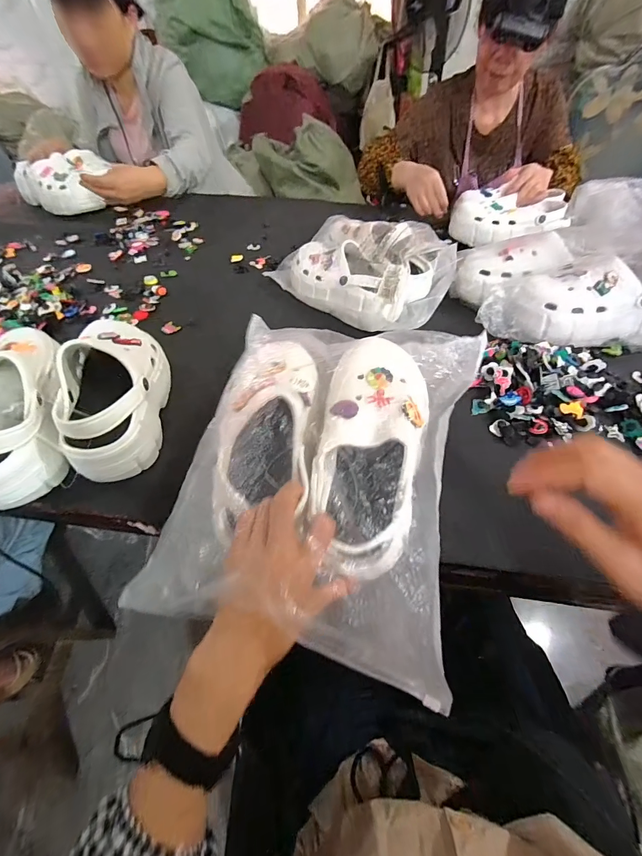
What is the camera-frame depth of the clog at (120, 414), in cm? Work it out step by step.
Edge pixels: (108, 319), (108, 483)
Actual span parallel to the image plane ≈ 20.6 cm
Span in pixels = 483 − 319 = 164 px
Focal length ≈ 370 px
Distance from the camera = focal length × actual span / span in pixels = 370 × 20.6 / 164 = 46.5 cm
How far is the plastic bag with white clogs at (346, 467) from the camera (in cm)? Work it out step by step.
Edge pixels: (482, 332), (445, 716)
Actual span parallel to the image plane ≈ 38.1 cm
Span in pixels = √((482 − 445)² + (716 − 332)²) = 386 px
Distance from the camera = focal length × actual span / span in pixels = 370 × 38.1 / 386 = 36.5 cm
